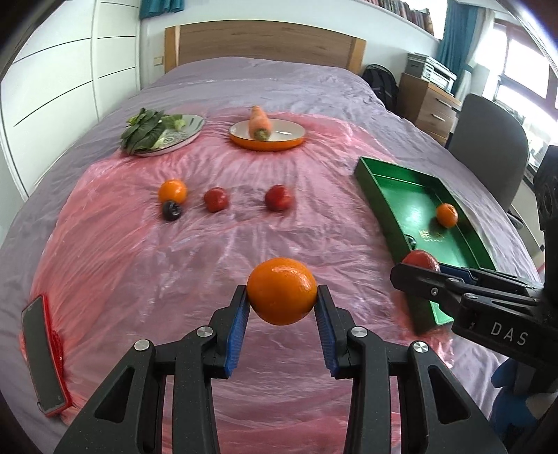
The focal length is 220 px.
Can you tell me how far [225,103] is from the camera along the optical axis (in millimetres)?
556

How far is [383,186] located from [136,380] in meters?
0.400

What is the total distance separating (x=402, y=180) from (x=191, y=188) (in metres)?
0.386

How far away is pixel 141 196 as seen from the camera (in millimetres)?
260

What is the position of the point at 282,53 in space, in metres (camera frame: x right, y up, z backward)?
(0.019, 1.331, -1.144)

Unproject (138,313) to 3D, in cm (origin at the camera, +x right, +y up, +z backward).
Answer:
(-13.5, -7.3, -16.2)

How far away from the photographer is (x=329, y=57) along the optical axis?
3.861 feet

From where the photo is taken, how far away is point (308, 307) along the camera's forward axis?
0.341 ft

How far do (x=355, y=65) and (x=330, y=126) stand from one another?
141.4 centimetres

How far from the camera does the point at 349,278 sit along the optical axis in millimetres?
212

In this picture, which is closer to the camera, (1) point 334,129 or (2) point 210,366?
(2) point 210,366

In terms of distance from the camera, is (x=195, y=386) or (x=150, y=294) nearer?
(x=195, y=386)

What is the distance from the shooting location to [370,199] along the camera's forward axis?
0.300 m

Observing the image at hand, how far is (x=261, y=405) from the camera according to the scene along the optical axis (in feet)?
0.420

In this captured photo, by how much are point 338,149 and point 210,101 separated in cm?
47.3

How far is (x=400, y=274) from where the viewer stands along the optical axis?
4.82 inches

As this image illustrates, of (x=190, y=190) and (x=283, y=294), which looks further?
(x=190, y=190)
